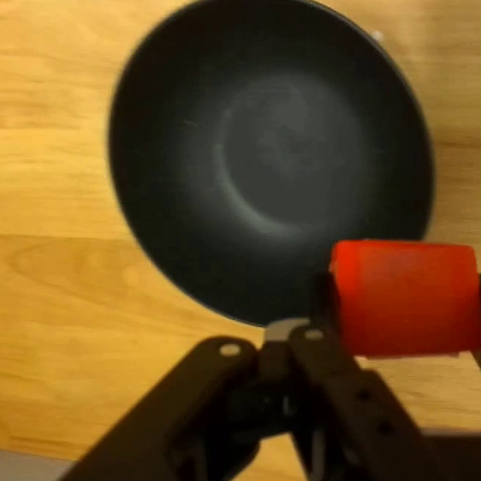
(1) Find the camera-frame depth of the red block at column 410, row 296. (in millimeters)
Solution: 152 millimeters
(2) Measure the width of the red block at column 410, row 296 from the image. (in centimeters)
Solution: 4.2 centimeters
